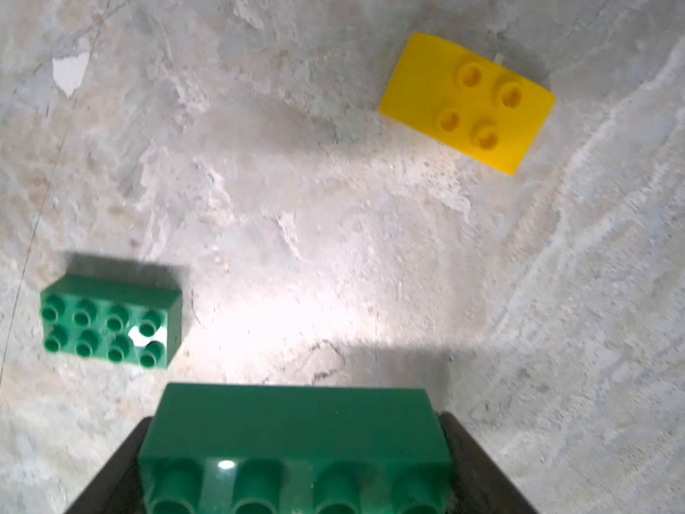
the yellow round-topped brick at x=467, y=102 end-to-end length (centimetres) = 6.0
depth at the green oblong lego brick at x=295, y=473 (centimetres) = 7.7
